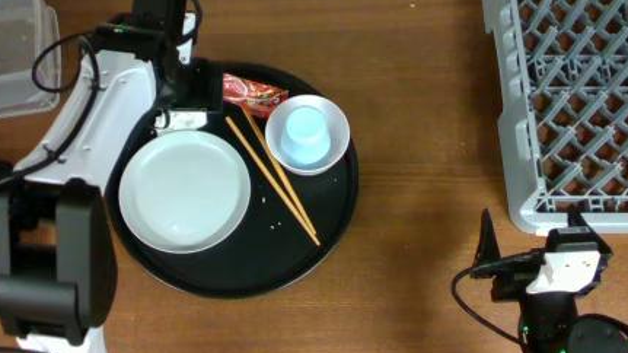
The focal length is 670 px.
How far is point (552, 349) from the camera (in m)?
0.635
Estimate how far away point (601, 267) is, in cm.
72.8
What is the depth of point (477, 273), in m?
0.731
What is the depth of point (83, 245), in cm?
49.3
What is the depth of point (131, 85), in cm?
60.8
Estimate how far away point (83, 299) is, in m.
0.506
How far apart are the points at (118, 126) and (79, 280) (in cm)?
14.7
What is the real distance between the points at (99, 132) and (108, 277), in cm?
12.0
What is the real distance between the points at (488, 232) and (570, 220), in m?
0.107
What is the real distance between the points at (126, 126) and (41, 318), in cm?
18.3
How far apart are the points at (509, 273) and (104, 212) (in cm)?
42.7
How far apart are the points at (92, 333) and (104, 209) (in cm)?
12.2
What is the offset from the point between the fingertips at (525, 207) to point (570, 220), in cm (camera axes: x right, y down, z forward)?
5.0, 1.5, -0.7
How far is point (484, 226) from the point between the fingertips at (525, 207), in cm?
6.4
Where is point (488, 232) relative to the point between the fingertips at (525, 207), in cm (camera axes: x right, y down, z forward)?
-5.3, 2.5, -3.5
